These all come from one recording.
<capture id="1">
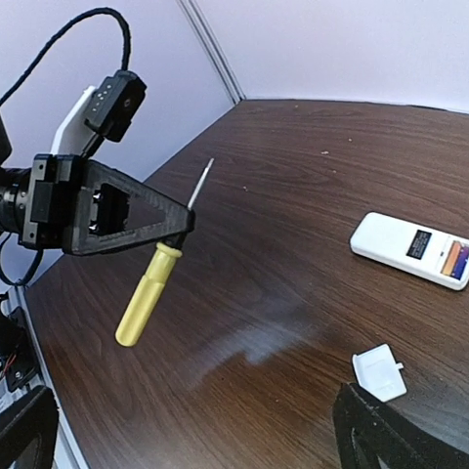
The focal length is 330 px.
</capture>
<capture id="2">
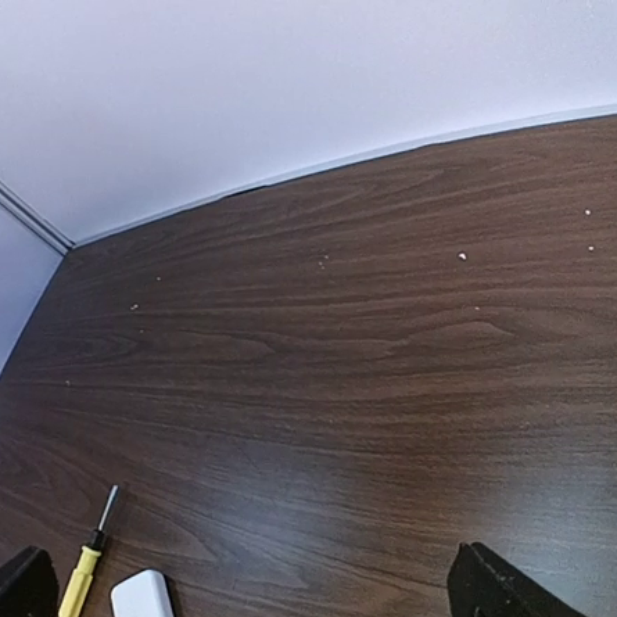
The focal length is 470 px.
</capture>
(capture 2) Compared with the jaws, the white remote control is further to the left in the image.
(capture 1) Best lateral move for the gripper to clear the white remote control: left.
